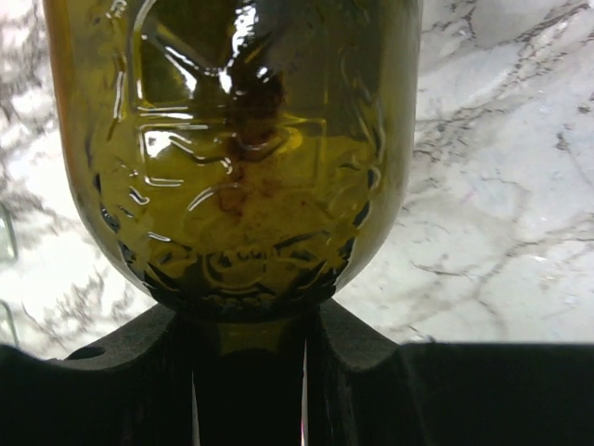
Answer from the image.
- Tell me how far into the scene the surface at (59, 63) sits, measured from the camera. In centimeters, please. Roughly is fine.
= 7
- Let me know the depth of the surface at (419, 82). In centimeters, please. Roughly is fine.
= 22
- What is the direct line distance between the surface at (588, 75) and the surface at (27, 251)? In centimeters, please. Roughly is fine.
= 39
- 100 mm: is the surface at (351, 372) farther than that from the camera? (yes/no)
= no
